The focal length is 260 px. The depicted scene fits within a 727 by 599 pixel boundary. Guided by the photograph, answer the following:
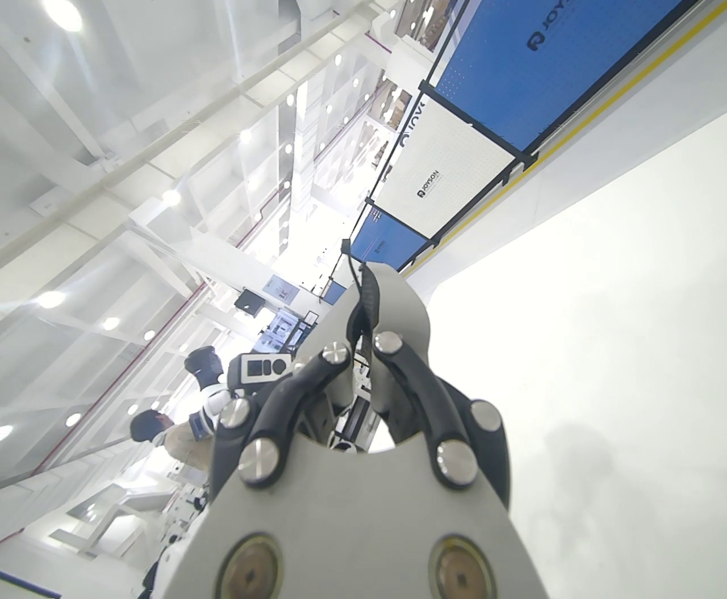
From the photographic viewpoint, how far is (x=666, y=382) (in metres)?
0.208

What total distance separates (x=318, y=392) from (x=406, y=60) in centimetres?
596.5

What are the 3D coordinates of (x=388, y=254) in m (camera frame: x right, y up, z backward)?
(0.095, 0.355, -3.466)

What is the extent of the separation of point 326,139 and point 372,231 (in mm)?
3690

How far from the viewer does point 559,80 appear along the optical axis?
158.5cm

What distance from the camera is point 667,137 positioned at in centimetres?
110.8

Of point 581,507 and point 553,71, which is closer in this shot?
point 581,507

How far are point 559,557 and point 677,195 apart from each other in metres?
0.378

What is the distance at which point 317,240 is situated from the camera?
5722 mm

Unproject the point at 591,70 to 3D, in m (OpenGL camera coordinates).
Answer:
(1.250, 1.255, -1.506)

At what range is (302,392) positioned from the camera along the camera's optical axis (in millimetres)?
72

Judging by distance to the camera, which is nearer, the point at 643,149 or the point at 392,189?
the point at 643,149

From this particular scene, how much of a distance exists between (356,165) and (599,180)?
17.766 ft

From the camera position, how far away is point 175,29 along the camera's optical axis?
262.3cm

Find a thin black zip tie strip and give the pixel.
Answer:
[347,258]

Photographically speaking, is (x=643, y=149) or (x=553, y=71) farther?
(x=553, y=71)

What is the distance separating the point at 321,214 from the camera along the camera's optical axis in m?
5.824

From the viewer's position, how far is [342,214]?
573.8 centimetres
